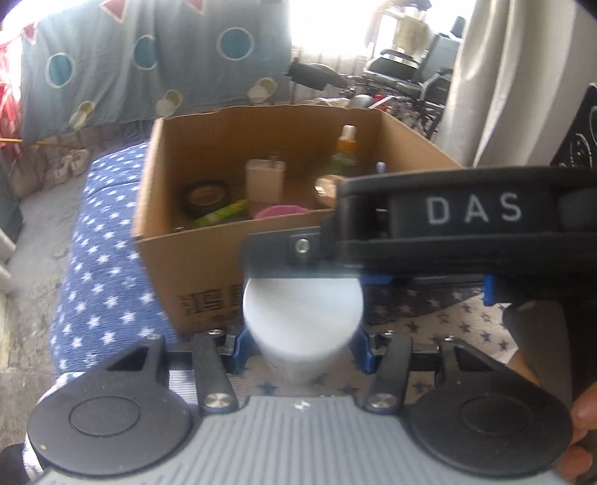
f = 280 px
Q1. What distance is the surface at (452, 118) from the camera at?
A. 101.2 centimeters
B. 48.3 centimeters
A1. A.

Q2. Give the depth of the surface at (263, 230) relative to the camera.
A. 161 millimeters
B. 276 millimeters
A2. A.

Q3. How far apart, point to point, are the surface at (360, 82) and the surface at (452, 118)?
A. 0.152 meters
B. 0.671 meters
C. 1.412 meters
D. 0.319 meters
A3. B.

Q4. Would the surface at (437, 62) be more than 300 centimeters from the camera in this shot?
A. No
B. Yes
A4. A.

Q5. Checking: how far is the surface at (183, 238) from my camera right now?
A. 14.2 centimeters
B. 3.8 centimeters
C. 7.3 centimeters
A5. A.

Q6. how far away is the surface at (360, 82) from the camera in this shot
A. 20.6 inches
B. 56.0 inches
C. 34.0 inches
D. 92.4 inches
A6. B.

